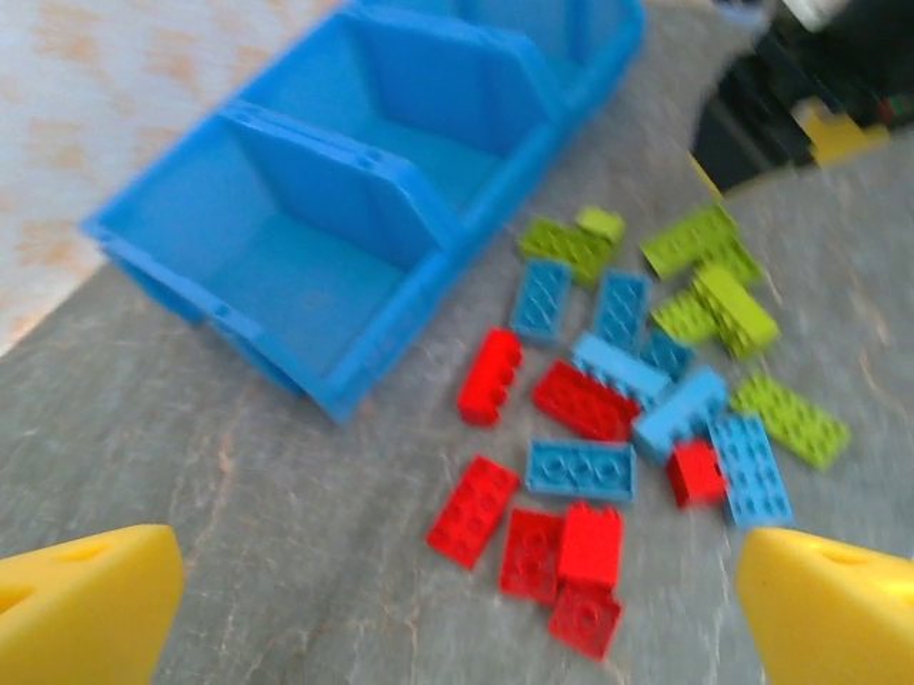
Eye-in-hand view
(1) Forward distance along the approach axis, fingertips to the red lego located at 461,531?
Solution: The gripper's remaining advance to be level with the red lego located at 461,531 is 18.8 centimeters.
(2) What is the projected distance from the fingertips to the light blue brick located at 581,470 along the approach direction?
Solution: Only counting the approach direction, the light blue brick located at 581,470 is forward of the fingertip plane by 21.2 centimeters.
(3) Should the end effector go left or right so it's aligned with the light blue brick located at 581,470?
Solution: Horizontally, the light blue brick located at 581,470 is offset from the gripper to the right.
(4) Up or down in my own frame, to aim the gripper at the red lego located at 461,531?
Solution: To aim directly at the red lego located at 461,531, the end effector must shift, in its own frame, down.
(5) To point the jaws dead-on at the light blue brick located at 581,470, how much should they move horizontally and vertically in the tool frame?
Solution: To center the light blue brick located at 581,470 on the tool axis, the gripper moves 7.7 centimeters to the right and 15.0 centimeters down.
